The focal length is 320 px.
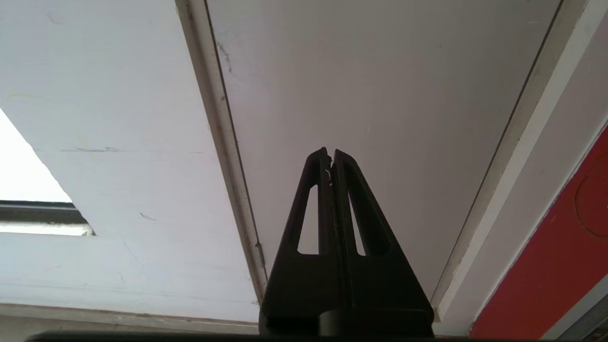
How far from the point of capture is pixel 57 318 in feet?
4.010

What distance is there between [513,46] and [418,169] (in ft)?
0.864

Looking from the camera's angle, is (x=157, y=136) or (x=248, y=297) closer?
(x=157, y=136)

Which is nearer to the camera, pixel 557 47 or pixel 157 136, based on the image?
pixel 557 47

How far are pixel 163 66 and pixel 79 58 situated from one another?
14.5cm

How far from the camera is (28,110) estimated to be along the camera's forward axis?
601 mm

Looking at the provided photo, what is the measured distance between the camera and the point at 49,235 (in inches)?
34.72

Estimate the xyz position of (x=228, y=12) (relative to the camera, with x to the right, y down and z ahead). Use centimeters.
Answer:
(-11.7, -24.4, 48.7)

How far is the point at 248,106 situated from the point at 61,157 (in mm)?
439

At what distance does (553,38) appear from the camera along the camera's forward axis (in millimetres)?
468

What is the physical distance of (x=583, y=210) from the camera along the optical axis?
540mm

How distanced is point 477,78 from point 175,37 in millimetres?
484

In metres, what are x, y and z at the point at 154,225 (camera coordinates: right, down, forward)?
(-0.380, 0.138, 0.798)

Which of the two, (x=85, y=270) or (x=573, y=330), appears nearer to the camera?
(x=573, y=330)

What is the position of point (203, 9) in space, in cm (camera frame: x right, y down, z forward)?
(-15.6, -25.0, 48.7)

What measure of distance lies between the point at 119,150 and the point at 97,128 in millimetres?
57

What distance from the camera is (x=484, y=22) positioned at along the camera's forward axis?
0.462m

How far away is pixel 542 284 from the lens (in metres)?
0.638

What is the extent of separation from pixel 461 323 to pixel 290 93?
2.904 ft

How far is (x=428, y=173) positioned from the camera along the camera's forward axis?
25.55 inches

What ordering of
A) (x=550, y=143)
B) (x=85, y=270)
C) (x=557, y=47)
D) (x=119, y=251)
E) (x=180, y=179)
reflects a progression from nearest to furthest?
(x=557, y=47)
(x=550, y=143)
(x=180, y=179)
(x=119, y=251)
(x=85, y=270)

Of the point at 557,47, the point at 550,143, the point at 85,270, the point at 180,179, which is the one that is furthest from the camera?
the point at 85,270

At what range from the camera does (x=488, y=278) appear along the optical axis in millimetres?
797
